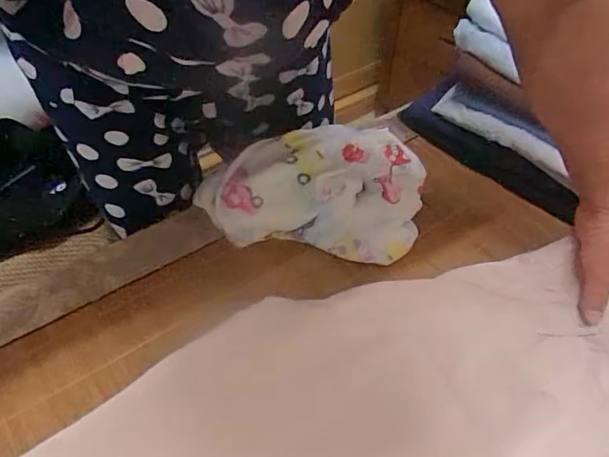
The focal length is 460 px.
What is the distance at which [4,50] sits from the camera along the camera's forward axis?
3.396 feet

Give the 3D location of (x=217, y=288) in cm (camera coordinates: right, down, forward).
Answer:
(-10.0, 6.9, 53.5)

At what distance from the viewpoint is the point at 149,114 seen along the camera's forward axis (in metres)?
0.532

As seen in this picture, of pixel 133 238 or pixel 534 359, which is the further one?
pixel 133 238

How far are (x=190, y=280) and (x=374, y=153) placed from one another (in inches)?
10.62

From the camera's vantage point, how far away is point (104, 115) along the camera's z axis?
51.8 centimetres

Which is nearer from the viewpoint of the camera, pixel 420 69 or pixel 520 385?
pixel 520 385

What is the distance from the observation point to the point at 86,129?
52.7cm

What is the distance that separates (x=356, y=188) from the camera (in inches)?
22.10

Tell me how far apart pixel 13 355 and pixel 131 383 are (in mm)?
127

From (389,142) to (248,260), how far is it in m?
0.234

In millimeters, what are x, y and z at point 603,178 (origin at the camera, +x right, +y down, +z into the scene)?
(280, -47, 434)

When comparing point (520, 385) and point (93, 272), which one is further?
point (93, 272)

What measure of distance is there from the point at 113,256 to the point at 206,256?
113 millimetres

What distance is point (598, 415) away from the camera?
17.04 inches

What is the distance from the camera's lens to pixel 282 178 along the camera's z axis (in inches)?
21.78

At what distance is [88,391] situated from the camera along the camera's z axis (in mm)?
459

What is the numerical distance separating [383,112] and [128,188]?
16.12 inches

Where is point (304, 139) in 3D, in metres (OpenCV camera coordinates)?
(0.000, -0.109, 0.567)

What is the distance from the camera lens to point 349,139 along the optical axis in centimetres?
57.0

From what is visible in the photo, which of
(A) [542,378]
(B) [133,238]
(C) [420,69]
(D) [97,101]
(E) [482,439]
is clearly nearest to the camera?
(E) [482,439]

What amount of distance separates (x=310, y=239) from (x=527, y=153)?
30.7 centimetres

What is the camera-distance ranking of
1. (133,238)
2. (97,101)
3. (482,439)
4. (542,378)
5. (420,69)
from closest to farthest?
1. (482,439)
2. (542,378)
3. (97,101)
4. (133,238)
5. (420,69)
